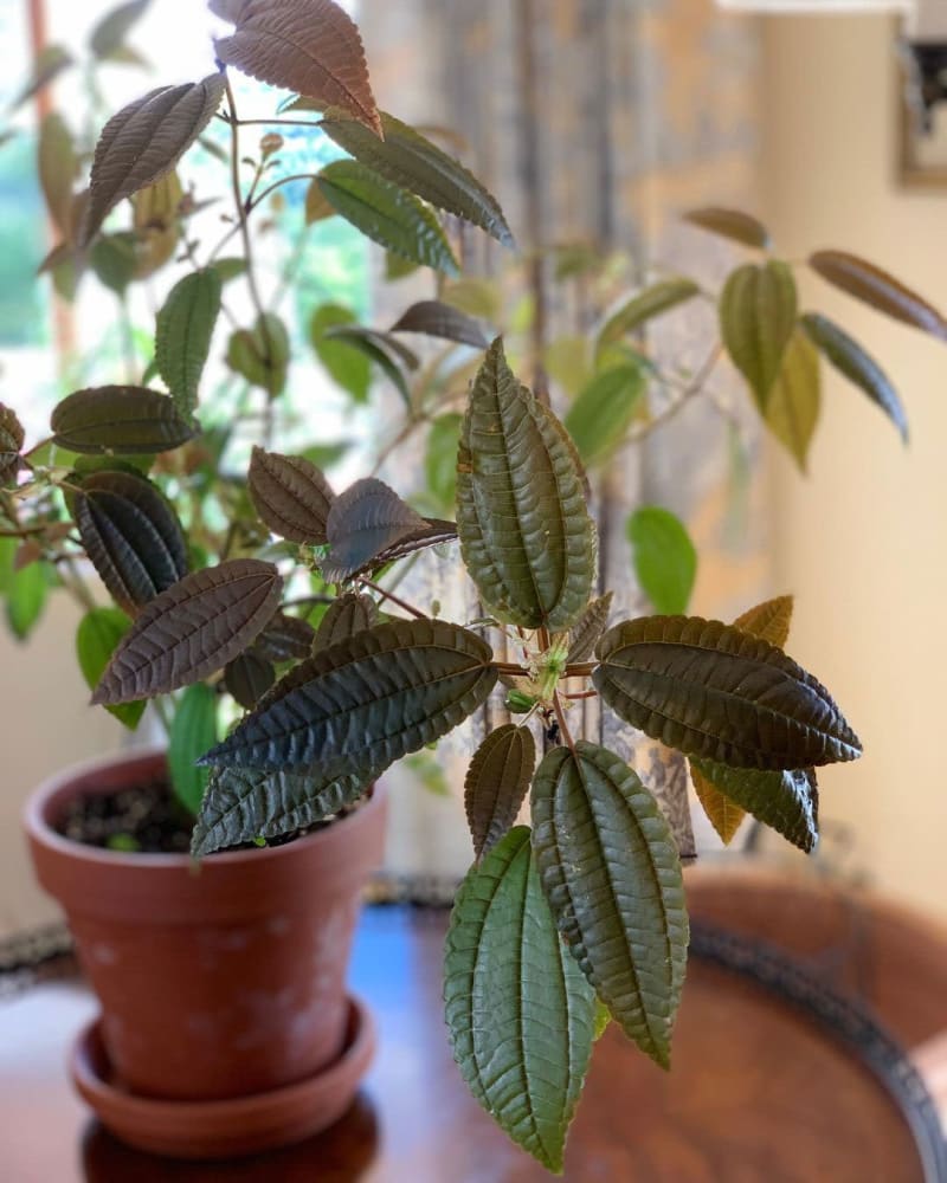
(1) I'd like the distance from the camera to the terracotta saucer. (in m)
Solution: The camera is 0.96 meters from the terracotta saucer.
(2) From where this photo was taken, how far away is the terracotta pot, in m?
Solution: It's roughly 0.94 meters from the lens.
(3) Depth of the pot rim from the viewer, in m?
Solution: About 0.93 meters from the camera.
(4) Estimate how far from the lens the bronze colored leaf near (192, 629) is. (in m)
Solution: The depth is 0.73 meters.
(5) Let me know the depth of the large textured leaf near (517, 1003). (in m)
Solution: It's 0.70 meters away.
